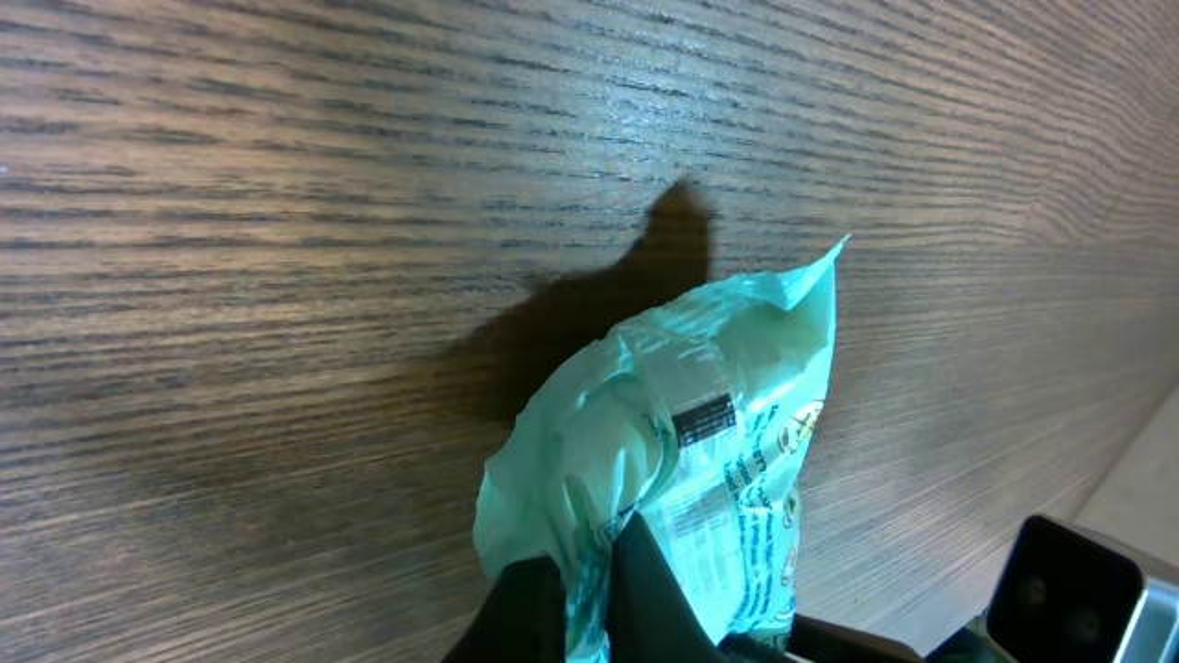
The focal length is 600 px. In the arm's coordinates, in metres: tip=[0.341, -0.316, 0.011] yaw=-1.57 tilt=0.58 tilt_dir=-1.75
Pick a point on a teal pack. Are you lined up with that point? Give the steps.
Teal pack: at (665, 426)
Where the gripper would land: (518, 457)
Offset right in the image ≈ 0.012 m
Offset up in the image ≈ 0.021 m
Image right, in the arm's axes = (cos(yaw), sin(yaw)) = (cos(-1.57), sin(-1.57)) = (0.001, -1.000)
Image up, in the arm's axes = (-sin(yaw), cos(yaw)) = (1.000, 0.001)
Move = offset right × image right + offset up × image up = 0.012 × (0.001, -1.000) + 0.021 × (1.000, 0.001) = (0.021, -0.012) m
Target = tip + move = (0.341, -0.316) + (0.021, -0.012) = (0.362, -0.328) m
Length of the move = √(0.021² + (-0.012)²) = 0.024 m
Lined up (within 0.02 m)? 0.024 ≥ 0.02, so no
